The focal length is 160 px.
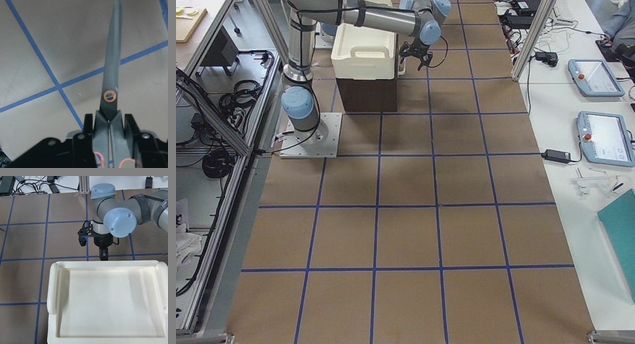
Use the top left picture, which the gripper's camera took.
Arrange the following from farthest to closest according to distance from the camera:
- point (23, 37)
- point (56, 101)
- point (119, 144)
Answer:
1. point (56, 101)
2. point (23, 37)
3. point (119, 144)

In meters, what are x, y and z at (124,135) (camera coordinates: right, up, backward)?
(0.034, -0.043, -0.134)

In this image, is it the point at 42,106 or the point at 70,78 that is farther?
the point at 42,106

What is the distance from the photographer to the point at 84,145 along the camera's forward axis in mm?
96

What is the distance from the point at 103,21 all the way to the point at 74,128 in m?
0.25

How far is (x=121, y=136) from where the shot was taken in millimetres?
134

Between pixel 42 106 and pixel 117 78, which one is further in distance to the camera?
pixel 42 106

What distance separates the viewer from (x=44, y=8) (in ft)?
0.97

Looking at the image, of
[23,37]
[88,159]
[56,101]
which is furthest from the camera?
[56,101]

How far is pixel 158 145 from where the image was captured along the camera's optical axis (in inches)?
4.01

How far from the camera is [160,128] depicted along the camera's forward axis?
35.1 centimetres

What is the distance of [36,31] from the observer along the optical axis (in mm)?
314

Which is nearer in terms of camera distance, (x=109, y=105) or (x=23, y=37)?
(x=109, y=105)

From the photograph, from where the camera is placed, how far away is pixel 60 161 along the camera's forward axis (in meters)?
0.10

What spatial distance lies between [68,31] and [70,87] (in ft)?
0.37

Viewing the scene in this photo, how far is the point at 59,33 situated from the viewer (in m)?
0.31

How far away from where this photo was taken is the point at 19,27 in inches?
12.45

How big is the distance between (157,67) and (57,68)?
0.644ft

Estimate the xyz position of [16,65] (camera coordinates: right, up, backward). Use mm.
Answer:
(-138, 39, -349)

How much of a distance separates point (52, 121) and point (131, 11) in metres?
0.29

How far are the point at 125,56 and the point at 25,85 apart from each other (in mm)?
222

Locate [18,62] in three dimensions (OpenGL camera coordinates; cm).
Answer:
(-13.3, 4.3, -34.6)

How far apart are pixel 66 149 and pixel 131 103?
0.855ft
